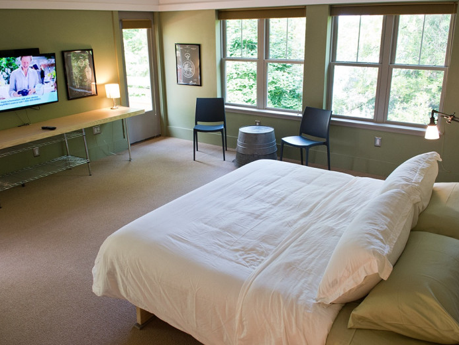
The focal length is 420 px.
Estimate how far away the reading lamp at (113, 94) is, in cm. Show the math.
Edge pixels: (111, 83), (115, 109)
Actual size ~ 37.0 cm
Size in the image = sqrt((115 - 111)**2 + (109 - 83)**2) = 26 px
Distance = focal length * actual size / size in the image = 420 * 37.0 / 26 = 597.7 cm
